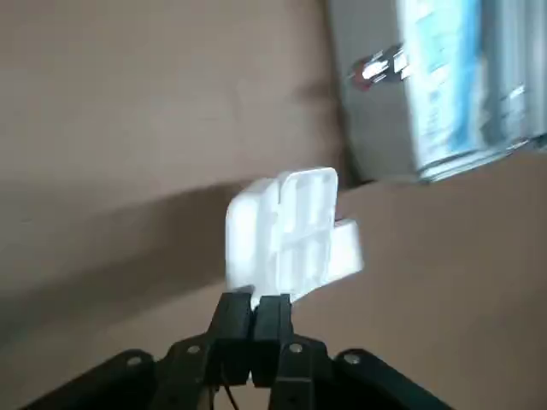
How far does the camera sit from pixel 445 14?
34.4cm

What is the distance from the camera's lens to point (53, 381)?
32.7 centimetres

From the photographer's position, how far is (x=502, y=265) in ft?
1.954

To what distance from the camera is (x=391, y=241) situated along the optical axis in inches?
18.89

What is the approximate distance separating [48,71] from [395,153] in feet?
1.160

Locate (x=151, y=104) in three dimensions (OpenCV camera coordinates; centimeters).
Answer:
(-12.5, -10.5, 33.1)

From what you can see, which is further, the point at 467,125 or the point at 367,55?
the point at 467,125

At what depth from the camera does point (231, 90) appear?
360 millimetres

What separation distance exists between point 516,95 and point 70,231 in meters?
0.511

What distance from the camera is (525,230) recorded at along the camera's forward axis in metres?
0.610

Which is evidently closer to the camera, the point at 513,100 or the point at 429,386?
the point at 513,100

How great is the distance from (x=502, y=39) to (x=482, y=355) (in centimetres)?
53.5

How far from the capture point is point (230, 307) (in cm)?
13.2

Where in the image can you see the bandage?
[283, 231]

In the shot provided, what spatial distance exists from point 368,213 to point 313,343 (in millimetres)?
370

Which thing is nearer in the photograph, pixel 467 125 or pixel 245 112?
pixel 245 112

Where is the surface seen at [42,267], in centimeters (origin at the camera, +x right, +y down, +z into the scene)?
(-22.2, 5.6, 31.1)

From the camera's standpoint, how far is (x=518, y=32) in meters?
0.365
